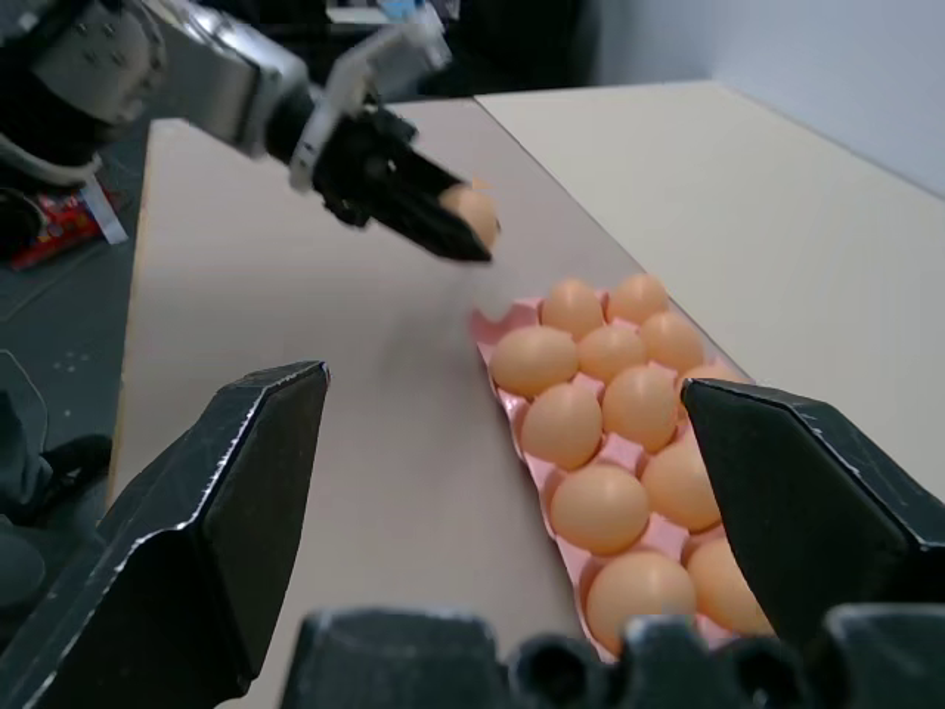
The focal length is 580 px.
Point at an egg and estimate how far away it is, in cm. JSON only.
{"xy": [598, 510], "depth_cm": 25.5}
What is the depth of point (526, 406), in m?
0.316
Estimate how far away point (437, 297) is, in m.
0.434
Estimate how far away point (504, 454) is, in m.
0.335
